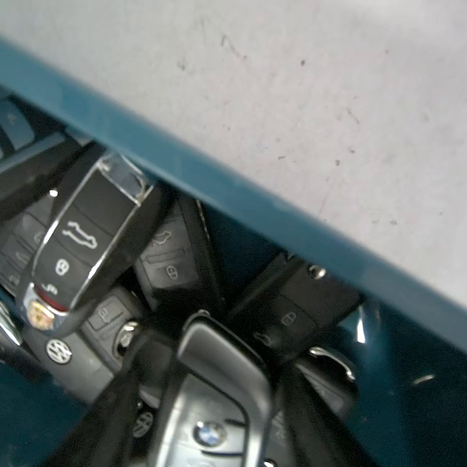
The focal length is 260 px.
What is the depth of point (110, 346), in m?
0.11
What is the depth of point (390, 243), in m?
0.10
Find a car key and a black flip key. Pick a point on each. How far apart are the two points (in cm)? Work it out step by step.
Car key: pixel (108, 218), depth ≈ 7.8 cm
Black flip key: pixel (176, 265), depth ≈ 9.6 cm
Difference across the image ≈ 2.3 cm
Depth difference = 9.6 - 7.8 = 1.8 cm
Straight-line distance = √(difference across the image² + depth difference²) = √(2.3² + 1.8²) = 2.9 cm
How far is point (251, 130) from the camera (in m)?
0.10
